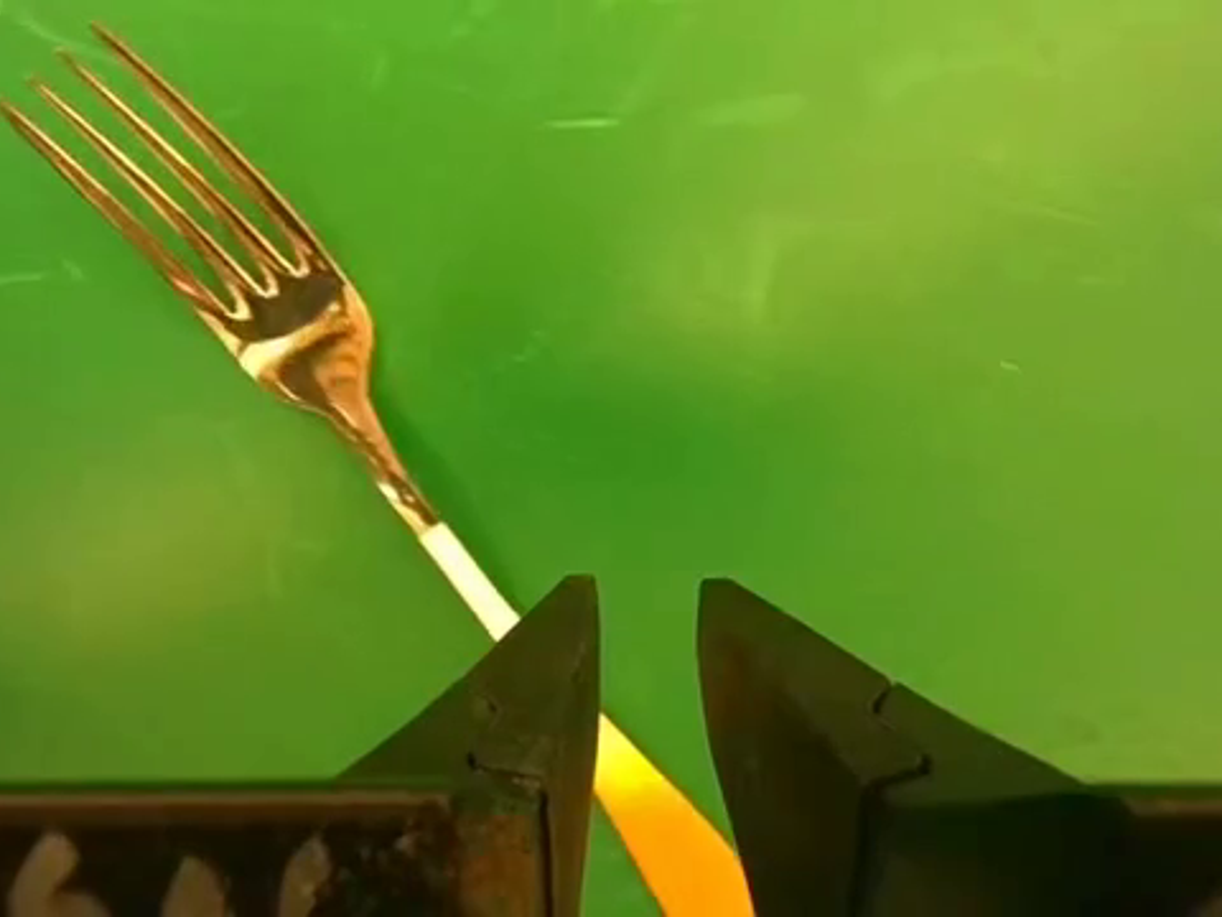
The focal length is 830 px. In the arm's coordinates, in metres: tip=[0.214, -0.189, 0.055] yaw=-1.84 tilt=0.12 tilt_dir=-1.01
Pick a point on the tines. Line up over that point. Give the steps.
Tines: pixel (176, 166)
Going straight down, the gripper lands at: (612, 501)
Error right in the picture ≈ -0.075 m
Error up in the picture ≈ 0.061 m
Picture right, in the arm's axes = (cos(yaw), sin(yaw)) = (cos(-1.84), sin(-1.84)) = (-0.266, -0.964)
Picture up, in the arm's axes = (-sin(yaw), cos(yaw)) = (0.964, -0.266)
Move = error right × picture right + error up × picture up = -0.075 × (-0.266, -0.964) + 0.061 × (0.964, -0.266) = (0.079, 0.056) m
Goal = tip + move = (0.214, -0.189) + (0.079, 0.056) = (0.293, -0.133) m
Length of the move = √(0.079² + 0.056²) = 0.097 m
Lined up already (within 0.02 m)? 0.097 ≥ 0.02, so no
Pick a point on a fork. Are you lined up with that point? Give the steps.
Fork: pixel (304, 319)
Going straight down, the gripper lands at: (612, 501)
Error right in the picture ≈ -0.055 m
Error up in the picture ≈ 0.035 m
Picture right, in the arm's axes = (cos(yaw), sin(yaw)) = (cos(-1.84), sin(-1.84)) = (-0.266, -0.964)
Picture up, in the arm's axes = (-sin(yaw), cos(yaw)) = (0.964, -0.266)
Move = error right × picture right + error up × picture up = -0.055 × (-0.266, -0.964) + 0.035 × (0.964, -0.266) = (0.048, 0.044) m
Goal = tip + move = (0.214, -0.189) + (0.048, 0.044) = (0.262, -0.145) m
Length of the move = √(0.048² + 0.044²) = 0.065 m
Lined up (within 0.02 m)? 0.065 ≥ 0.02, so no
